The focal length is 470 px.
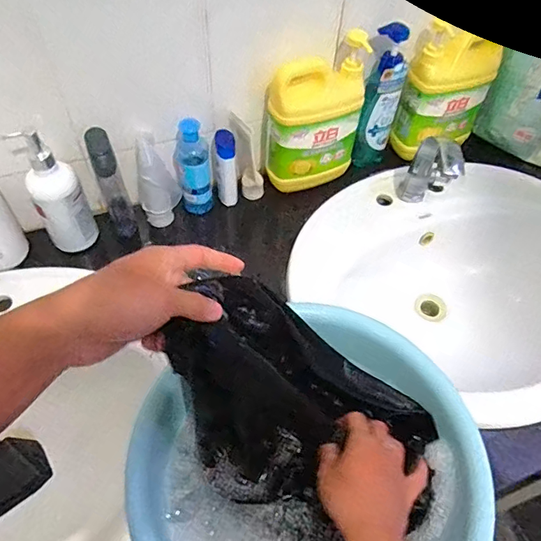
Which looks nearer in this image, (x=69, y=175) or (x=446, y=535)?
(x=446, y=535)

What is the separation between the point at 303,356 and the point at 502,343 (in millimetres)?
449

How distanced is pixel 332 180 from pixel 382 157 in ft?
0.355

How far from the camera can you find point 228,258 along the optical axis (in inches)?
15.51

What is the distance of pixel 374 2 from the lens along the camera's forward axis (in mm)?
675

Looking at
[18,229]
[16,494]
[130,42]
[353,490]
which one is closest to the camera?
[16,494]

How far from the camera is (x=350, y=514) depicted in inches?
15.38

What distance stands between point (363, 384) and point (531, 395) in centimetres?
26.9

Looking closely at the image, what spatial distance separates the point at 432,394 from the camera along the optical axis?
1.654 feet

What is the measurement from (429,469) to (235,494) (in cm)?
20.2

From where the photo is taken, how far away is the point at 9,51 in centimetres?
56.3

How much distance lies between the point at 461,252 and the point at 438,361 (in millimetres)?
195

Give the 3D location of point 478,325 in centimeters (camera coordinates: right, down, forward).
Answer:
(35.3, 9.3, 80.1)

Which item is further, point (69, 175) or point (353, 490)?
point (69, 175)

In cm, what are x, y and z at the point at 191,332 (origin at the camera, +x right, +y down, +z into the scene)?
(-5.8, 4.6, 35.0)

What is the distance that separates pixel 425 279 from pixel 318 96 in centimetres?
38.3

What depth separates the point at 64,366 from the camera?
0.310 meters

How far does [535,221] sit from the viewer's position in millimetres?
772

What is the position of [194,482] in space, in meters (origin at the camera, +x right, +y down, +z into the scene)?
(-0.079, 0.221, 0.493)

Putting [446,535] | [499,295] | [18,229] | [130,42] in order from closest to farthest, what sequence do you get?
[446,535], [130,42], [18,229], [499,295]

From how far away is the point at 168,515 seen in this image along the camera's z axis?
46.6cm

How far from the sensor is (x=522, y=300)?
76.0 centimetres

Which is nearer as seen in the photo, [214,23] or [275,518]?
[275,518]
